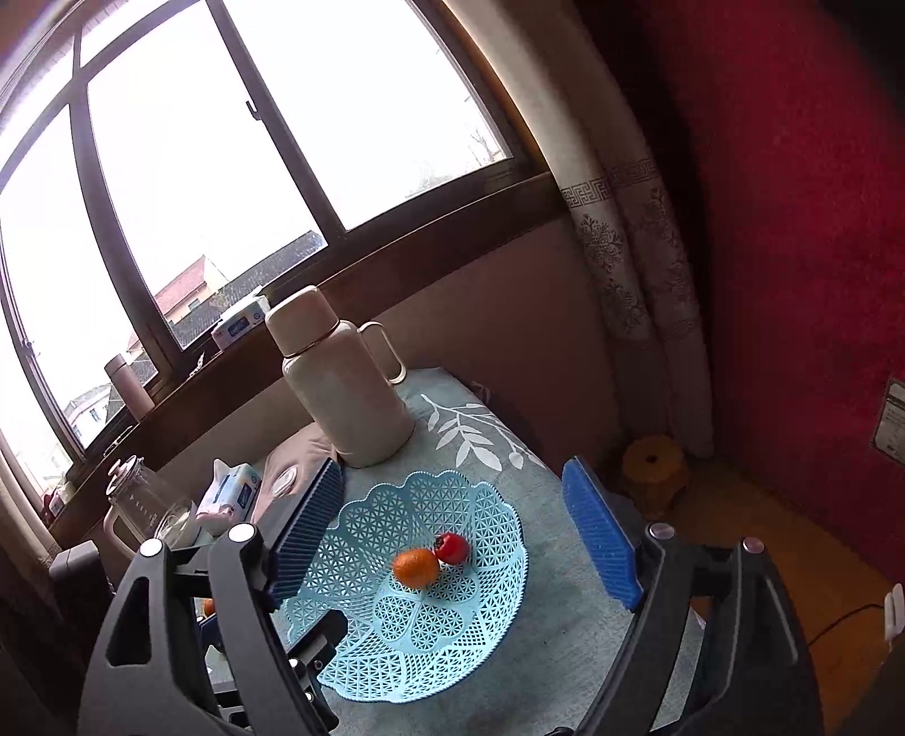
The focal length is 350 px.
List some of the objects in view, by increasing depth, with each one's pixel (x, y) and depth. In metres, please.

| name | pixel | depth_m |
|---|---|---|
| blue plastic basket | [401, 644] | 0.219 |
| red tomato | [451, 548] | 0.267 |
| beige thermos jug | [327, 363] | 0.413 |
| tissue pack | [229, 498] | 0.464 |
| beige curtain | [603, 166] | 0.602 |

